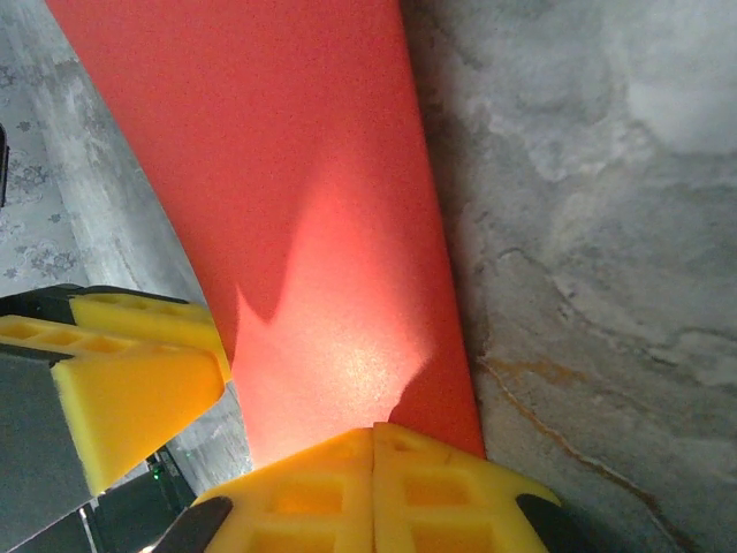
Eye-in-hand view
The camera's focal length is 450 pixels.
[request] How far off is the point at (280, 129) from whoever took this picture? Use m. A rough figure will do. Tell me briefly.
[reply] In camera coordinates, the point at (280, 129) has a depth of 0.08 m.
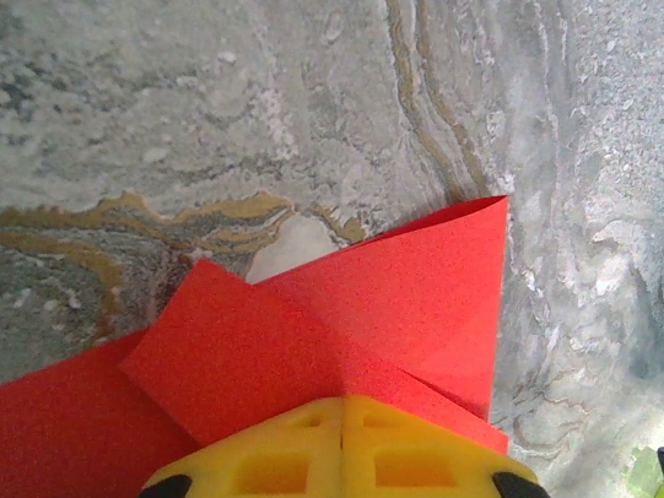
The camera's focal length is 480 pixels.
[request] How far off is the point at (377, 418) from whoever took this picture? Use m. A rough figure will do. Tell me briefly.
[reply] In camera coordinates, the point at (377, 418) has a depth of 0.08 m.
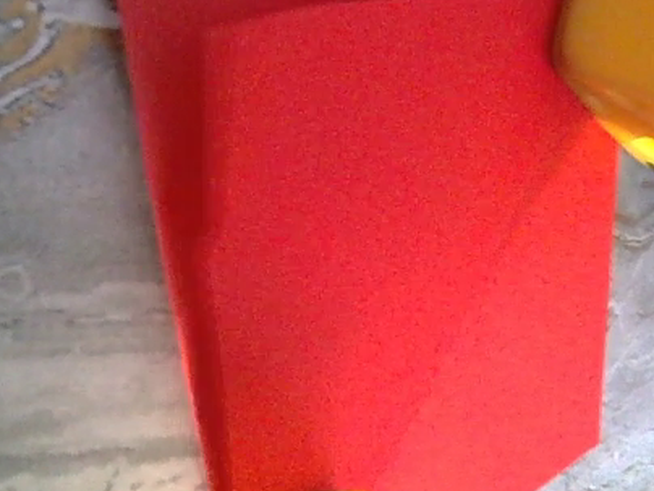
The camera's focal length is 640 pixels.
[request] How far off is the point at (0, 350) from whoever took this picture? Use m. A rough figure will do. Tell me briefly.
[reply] In camera coordinates, the point at (0, 350) has a depth of 0.06 m.
